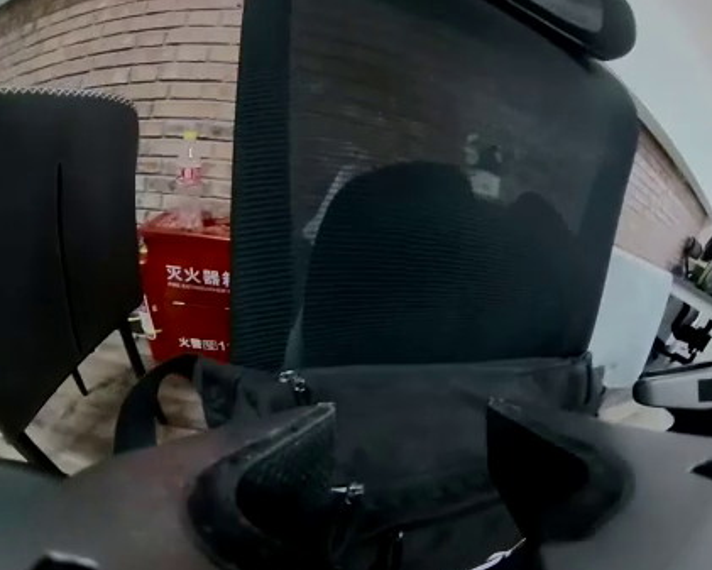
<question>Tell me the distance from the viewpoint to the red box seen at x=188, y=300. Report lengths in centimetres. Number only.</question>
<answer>69.1</answer>
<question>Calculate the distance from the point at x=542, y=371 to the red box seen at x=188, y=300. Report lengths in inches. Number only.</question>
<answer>32.2</answer>
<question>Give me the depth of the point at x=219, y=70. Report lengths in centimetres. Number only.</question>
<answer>58.5</answer>
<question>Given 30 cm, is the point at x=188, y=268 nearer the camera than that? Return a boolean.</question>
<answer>false</answer>
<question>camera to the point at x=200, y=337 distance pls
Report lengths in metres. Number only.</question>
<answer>0.750</answer>
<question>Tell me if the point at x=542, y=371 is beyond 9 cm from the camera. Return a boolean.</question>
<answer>true</answer>
